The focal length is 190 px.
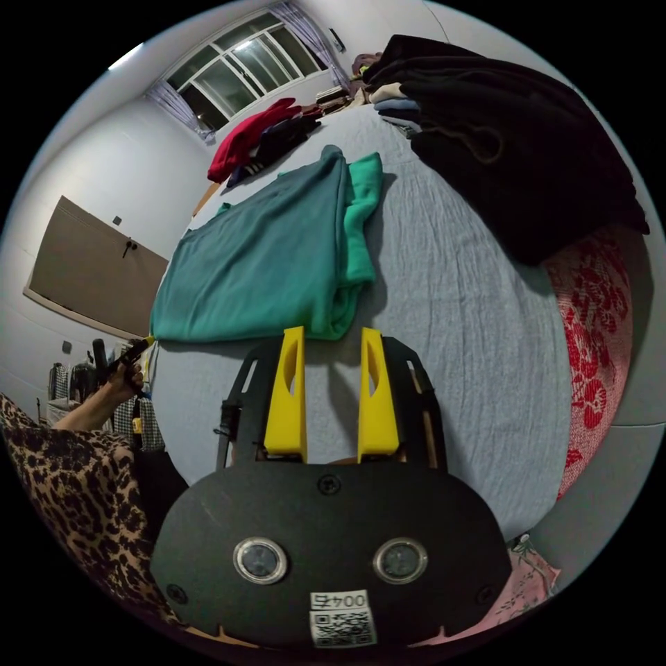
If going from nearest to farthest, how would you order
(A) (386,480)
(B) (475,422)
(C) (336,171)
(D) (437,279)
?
(A) (386,480) < (B) (475,422) < (D) (437,279) < (C) (336,171)

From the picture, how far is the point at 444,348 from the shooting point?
0.156 meters

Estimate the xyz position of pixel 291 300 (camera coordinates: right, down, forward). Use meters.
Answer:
(-0.046, -0.040, 0.197)

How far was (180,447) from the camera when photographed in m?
0.271

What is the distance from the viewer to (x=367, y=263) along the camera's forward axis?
7.27 inches

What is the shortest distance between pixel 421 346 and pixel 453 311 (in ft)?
0.149

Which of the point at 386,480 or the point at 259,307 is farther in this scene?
the point at 259,307

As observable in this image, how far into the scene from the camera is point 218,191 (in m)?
0.631

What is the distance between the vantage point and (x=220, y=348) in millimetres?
280

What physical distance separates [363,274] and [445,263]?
8.8 centimetres

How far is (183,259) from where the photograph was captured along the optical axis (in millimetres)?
428

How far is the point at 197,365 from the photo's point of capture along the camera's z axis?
0.300 m

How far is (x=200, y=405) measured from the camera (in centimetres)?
27.1

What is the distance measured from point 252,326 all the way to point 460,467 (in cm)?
25.7

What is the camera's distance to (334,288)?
0.591 ft

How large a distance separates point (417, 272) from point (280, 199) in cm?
27.2

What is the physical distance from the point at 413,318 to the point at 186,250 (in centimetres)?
61.9

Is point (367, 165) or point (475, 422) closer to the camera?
point (475, 422)

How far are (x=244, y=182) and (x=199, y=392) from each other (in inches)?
26.69

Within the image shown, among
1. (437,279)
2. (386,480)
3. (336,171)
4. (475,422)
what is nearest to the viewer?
(386,480)

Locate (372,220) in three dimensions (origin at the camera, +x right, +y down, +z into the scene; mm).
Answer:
(48, -155, 226)

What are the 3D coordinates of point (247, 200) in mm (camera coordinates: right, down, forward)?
(-214, -335, 374)
